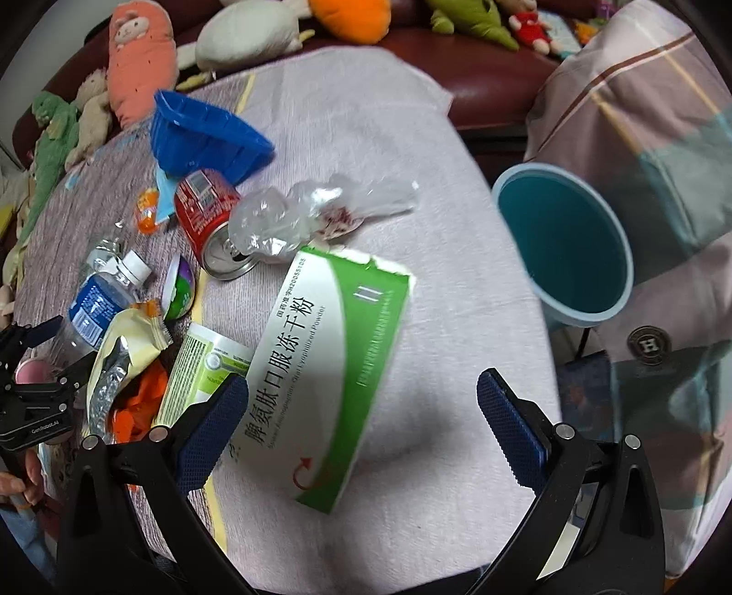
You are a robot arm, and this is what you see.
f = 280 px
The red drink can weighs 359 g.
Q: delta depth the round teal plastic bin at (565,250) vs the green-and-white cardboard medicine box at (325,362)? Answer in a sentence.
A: That's about 249 mm.
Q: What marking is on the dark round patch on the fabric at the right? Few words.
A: A letter H
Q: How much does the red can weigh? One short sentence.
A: The red can weighs 359 g.
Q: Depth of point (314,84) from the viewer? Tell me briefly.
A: Estimated at 315 mm.
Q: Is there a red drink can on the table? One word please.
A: Yes
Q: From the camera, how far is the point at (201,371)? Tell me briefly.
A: Depth: 138 mm.
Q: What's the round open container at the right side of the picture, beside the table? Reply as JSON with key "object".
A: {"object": "teal plastic bin"}
